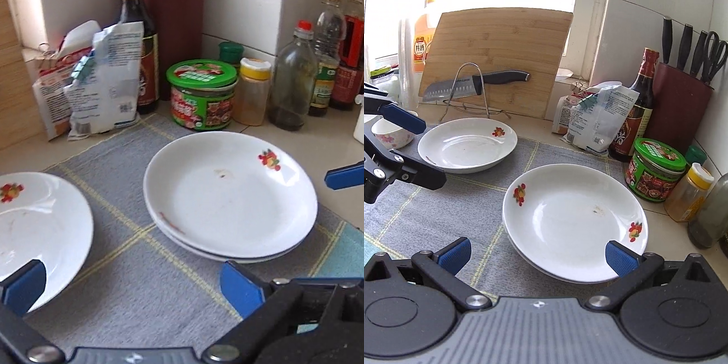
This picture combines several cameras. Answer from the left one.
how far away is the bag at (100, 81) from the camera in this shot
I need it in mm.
391 millimeters
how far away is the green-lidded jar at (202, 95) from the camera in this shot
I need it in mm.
409 millimeters
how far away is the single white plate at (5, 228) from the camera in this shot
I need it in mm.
285 millimeters
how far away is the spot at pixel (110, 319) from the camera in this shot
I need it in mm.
233 millimeters
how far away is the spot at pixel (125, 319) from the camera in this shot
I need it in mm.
234 millimeters
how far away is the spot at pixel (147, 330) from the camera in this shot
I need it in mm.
228 millimeters
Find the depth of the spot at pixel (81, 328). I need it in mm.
222 millimeters
